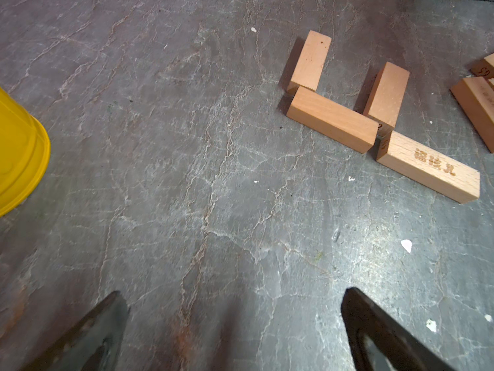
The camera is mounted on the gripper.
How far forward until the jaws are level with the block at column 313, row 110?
Around 13.5 centimetres.
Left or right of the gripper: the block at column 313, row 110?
Right.
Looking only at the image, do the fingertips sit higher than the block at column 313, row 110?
No.
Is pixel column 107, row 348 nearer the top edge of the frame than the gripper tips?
No.
